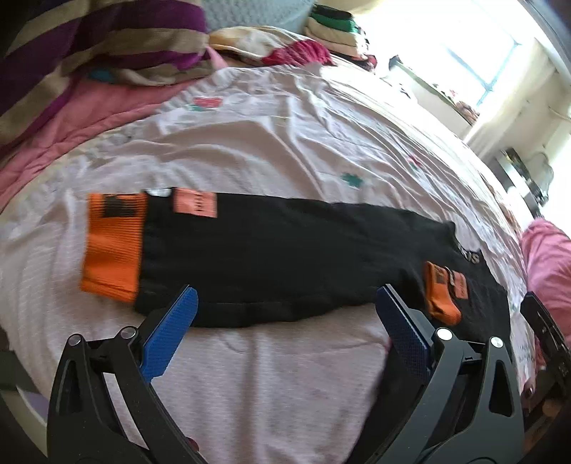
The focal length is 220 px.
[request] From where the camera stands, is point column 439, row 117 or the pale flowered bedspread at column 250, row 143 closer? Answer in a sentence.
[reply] When point column 439, row 117 and the pale flowered bedspread at column 250, row 143 are compared by distance to the camera, the closer is the pale flowered bedspread at column 250, row 143.
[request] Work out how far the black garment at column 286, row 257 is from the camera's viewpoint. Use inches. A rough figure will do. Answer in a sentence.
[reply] The range from the camera to the black garment at column 286, row 257 is 8 inches.
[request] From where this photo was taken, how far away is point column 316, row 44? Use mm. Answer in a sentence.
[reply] The depth of point column 316, row 44 is 729 millimetres.
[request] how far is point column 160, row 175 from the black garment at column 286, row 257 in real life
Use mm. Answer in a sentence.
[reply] The direct distance between the black garment at column 286, row 257 and point column 160, row 175 works out to 160 millimetres.
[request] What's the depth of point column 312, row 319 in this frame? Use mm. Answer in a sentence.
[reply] Measured from the camera, point column 312, row 319 is 171 millimetres away.
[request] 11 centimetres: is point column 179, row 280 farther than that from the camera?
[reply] yep
